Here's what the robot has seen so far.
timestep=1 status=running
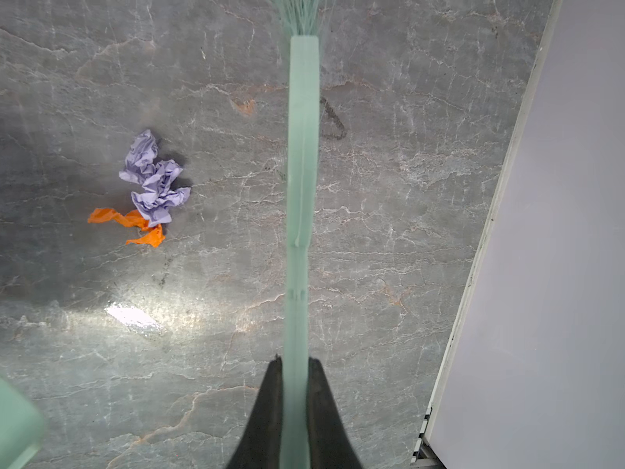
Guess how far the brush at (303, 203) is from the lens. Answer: approx. 3.6 in
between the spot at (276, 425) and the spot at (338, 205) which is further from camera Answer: the spot at (338, 205)
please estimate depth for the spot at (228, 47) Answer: approx. 8.2 in
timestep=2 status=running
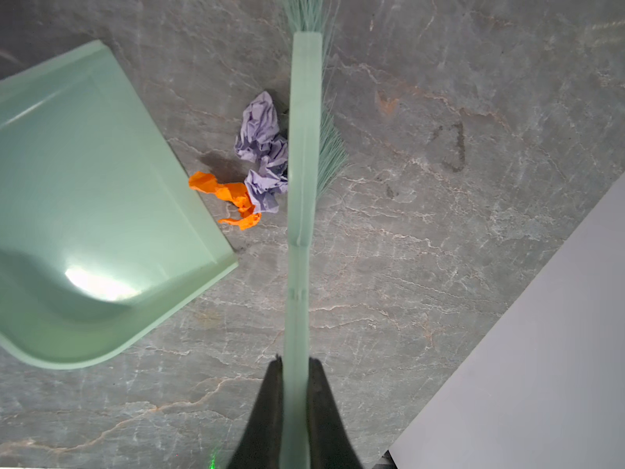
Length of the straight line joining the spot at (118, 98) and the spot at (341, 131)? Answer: approx. 5.6 in
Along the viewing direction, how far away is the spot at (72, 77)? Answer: approx. 5.0 in
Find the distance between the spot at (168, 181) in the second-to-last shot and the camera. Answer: approx. 8.0 in
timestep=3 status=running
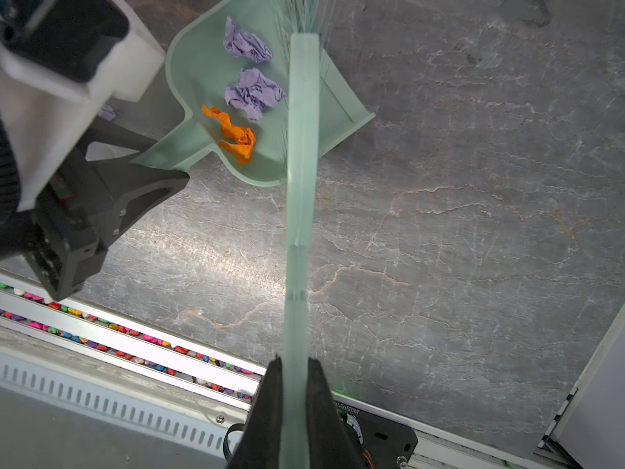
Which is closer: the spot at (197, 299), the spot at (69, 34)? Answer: the spot at (69, 34)
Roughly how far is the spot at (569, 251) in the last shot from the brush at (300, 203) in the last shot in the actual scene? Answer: approx. 13.6 in
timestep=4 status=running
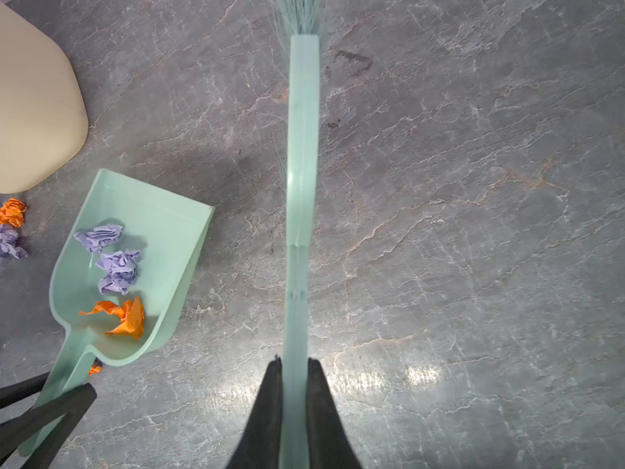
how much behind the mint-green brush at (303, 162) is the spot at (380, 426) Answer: approx. 7.0 in
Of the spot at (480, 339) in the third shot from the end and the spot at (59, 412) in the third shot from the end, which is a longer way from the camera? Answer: the spot at (480, 339) in the third shot from the end
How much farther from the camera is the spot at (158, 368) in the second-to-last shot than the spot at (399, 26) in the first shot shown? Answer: 1.9 in
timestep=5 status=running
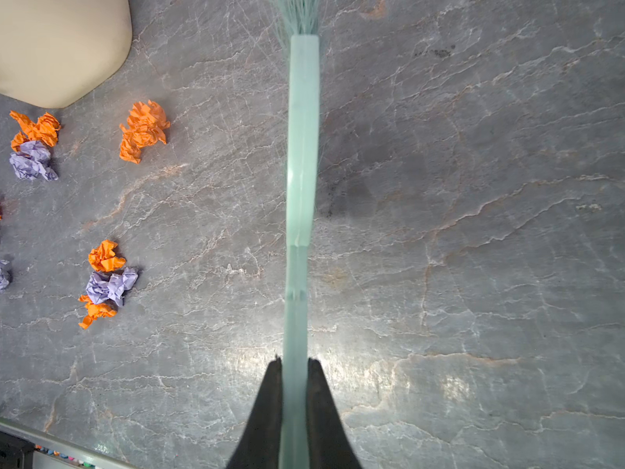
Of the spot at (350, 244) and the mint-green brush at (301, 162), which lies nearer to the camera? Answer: the mint-green brush at (301, 162)
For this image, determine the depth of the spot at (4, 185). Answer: approx. 14.1 in
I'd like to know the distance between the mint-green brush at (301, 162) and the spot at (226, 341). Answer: approx. 8.5 in
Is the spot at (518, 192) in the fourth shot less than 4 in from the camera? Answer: no
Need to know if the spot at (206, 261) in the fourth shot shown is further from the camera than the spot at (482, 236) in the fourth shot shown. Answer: yes
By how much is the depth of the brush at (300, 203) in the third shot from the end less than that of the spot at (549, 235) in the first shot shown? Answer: 9.0 in
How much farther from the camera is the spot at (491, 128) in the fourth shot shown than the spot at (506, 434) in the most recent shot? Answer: 2.6 in
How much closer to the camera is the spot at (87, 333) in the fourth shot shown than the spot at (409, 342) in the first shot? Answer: 5.7 in
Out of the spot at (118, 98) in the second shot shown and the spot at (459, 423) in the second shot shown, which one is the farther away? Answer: the spot at (459, 423) in the second shot shown
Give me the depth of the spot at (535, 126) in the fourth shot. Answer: approx. 9.9 in
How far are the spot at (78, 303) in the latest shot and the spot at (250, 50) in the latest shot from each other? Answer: approx. 13.5 in
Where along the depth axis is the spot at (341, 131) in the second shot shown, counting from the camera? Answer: approx. 7.6 in
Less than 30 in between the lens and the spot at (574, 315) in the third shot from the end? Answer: yes
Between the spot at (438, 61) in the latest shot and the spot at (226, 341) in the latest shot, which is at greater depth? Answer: the spot at (226, 341) in the latest shot
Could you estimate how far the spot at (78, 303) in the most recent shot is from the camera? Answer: approx. 12.0 in
